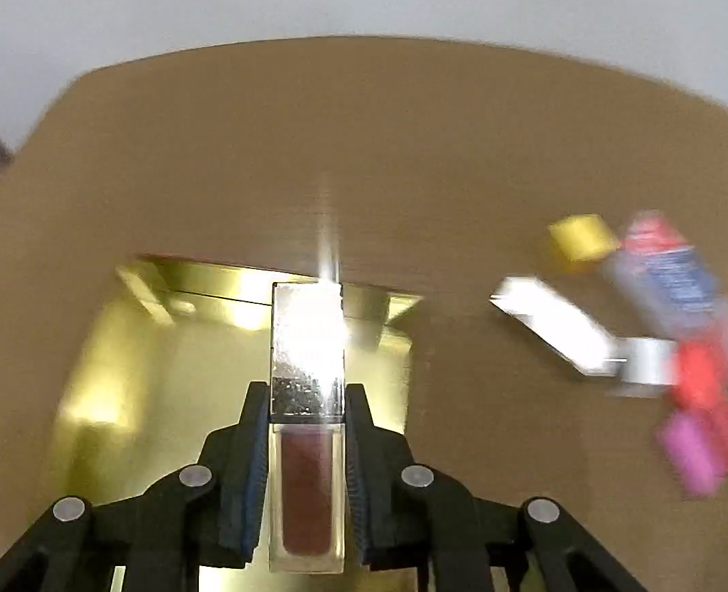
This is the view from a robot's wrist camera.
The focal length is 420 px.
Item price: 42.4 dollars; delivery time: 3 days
Operator: dist the spot at x=353, y=114 to the open gold-lined tin at x=120, y=372 (cm)?
Robot: Taking depth into account, the spot at x=353, y=114 and the open gold-lined tin at x=120, y=372 are 27.0 centimeters apart.
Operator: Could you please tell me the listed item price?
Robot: The listed item price is 42.4 dollars.
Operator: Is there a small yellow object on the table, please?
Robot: Yes, there is.
Operator: Tell me the distance from the viewpoint to the spot at x=226, y=186. (in cm)
Robot: The distance from the camera to the spot at x=226, y=186 comes out to 30.4 centimeters.
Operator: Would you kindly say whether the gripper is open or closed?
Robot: The gripper is closed around a small tube with a shiny cap.
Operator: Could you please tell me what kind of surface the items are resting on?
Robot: A brown tabletop
Operator: Determine the distance from the spot at x=307, y=354 to the spot at x=108, y=436. (in cm)
Robot: The 3D distance between the spot at x=307, y=354 and the spot at x=108, y=436 comes to 18.1 centimeters.
